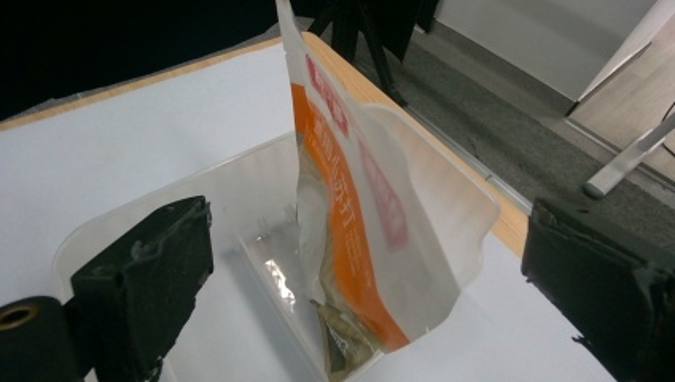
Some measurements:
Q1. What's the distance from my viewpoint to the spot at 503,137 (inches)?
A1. 52.9 inches

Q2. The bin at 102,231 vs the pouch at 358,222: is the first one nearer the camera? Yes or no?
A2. no

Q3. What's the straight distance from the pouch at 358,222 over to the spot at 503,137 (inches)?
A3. 54.1 inches

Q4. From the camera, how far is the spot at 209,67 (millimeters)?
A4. 422 millimeters

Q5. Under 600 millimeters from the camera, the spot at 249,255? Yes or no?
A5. yes

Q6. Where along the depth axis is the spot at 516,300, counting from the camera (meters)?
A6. 0.278 meters

